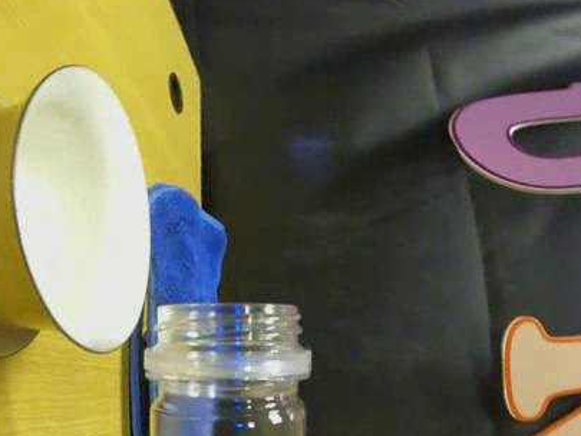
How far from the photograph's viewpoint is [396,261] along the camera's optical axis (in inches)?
18.71

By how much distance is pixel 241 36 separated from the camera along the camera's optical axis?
0.593 metres

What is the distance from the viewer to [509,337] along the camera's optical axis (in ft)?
1.355

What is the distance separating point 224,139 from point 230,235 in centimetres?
15.9

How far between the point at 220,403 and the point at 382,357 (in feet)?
1.234

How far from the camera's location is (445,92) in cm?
57.5

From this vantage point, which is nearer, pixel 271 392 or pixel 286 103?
pixel 271 392

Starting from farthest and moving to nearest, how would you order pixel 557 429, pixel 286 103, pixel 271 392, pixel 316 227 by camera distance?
pixel 286 103 > pixel 316 227 > pixel 557 429 > pixel 271 392

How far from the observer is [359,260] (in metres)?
0.486

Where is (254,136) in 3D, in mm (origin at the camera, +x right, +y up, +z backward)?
(-44, 123, -596)

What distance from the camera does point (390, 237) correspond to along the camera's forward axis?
490mm

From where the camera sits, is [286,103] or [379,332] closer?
[379,332]

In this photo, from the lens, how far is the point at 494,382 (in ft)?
1.303

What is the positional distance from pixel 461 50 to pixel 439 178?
0.233 metres

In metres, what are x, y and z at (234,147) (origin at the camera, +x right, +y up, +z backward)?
(-0.070, 0.107, -0.594)

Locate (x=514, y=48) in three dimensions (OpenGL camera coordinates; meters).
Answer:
(0.317, 0.295, -0.562)

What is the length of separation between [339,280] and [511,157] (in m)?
0.253

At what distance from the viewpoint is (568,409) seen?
14.40 inches

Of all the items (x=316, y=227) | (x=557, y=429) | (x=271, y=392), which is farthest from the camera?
(x=316, y=227)

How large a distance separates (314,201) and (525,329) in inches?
11.06

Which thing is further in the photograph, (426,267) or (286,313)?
(426,267)

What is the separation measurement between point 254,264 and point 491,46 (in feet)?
1.573

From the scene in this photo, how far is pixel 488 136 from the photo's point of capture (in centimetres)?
51.4
